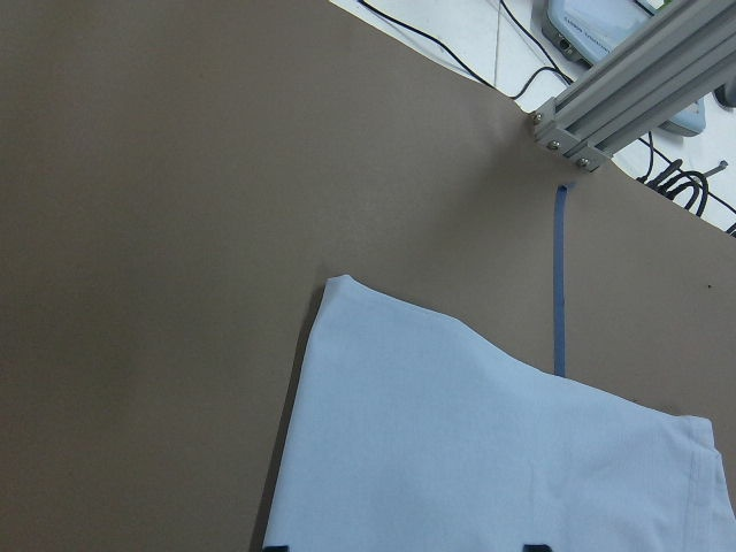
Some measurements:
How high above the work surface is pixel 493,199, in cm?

Pixel 493,199 is 0.0 centimeters above the work surface.

